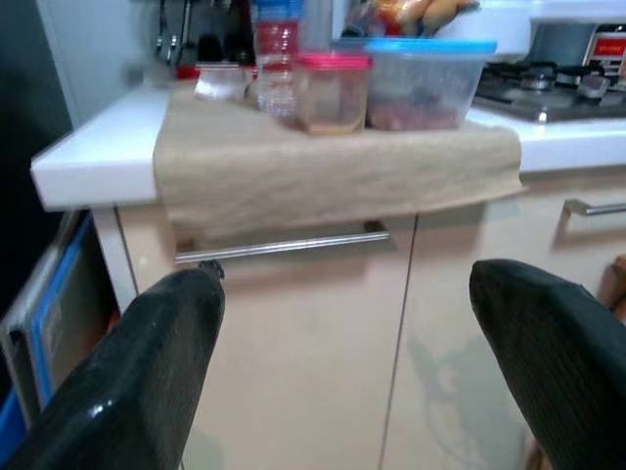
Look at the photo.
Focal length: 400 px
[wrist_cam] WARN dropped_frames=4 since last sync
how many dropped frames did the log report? 4 frames
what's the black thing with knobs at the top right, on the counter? a stove hob
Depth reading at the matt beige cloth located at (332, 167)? 34cm.
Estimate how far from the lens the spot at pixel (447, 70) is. 35cm.
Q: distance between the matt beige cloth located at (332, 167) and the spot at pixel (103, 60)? 69cm.
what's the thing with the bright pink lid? It's a small clear container with a pink lid.
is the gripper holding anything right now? No, there's nothing between the two fingers.
